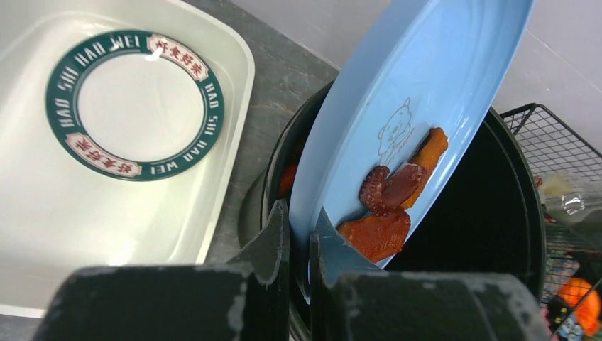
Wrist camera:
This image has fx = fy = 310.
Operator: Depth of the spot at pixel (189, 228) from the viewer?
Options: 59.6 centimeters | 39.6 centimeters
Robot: 39.6 centimeters
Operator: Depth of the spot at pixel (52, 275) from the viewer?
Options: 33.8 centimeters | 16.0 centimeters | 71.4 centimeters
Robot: 33.8 centimeters
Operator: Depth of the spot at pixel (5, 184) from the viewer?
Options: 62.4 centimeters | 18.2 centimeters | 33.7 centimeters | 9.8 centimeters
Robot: 33.7 centimeters
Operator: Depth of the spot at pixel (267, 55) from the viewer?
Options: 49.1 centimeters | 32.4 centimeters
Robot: 49.1 centimeters
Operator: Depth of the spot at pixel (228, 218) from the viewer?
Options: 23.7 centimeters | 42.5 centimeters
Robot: 42.5 centimeters
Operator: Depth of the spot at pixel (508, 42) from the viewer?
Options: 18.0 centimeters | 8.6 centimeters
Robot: 18.0 centimeters
